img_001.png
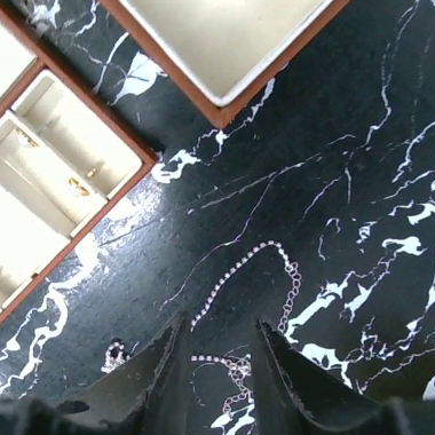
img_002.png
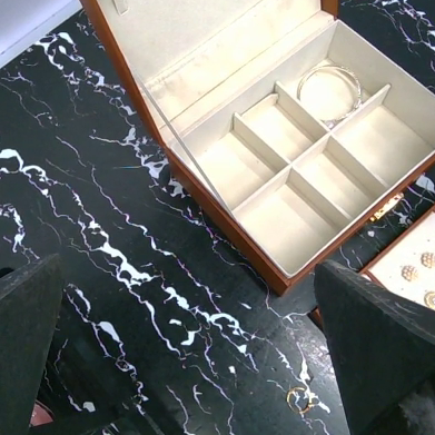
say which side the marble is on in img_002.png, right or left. left
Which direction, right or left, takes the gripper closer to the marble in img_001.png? right
